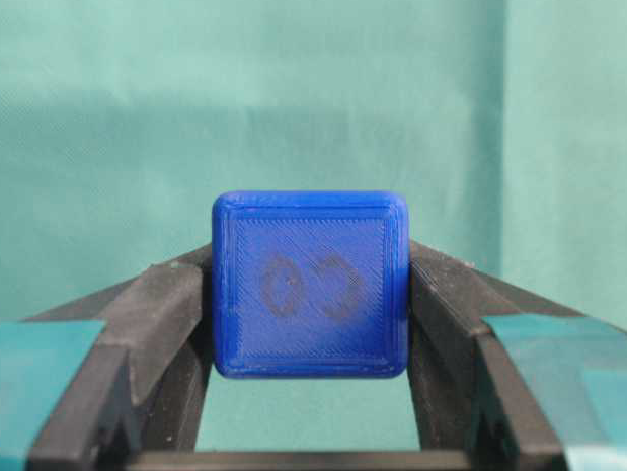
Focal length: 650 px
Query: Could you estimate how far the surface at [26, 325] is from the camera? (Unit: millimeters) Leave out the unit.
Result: 98
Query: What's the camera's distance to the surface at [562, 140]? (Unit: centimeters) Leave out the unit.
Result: 27.9
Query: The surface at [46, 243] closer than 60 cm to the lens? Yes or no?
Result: yes
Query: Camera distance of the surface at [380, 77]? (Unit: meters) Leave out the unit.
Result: 0.277
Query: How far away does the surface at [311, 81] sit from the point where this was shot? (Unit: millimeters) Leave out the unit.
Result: 275
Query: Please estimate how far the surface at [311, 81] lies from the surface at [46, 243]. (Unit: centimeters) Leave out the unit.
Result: 13.2
